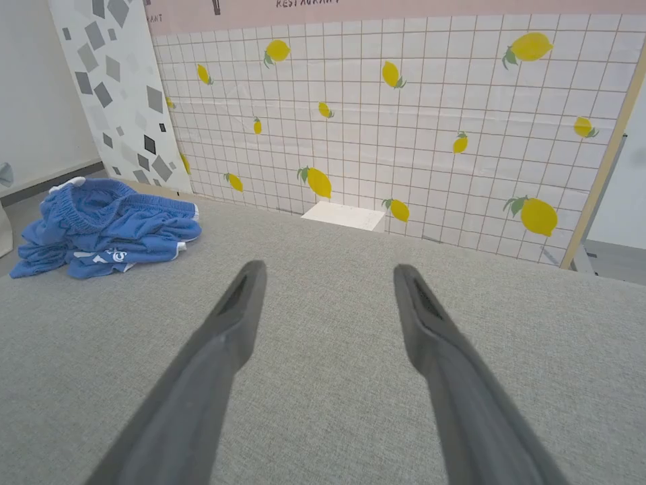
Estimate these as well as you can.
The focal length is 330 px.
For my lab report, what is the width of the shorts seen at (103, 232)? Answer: About 11.4 centimeters, judging by the image.
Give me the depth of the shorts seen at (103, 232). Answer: Its depth is about 35.5 centimeters.
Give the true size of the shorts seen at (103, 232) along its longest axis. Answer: Roughly 20.2 centimeters at its longest.
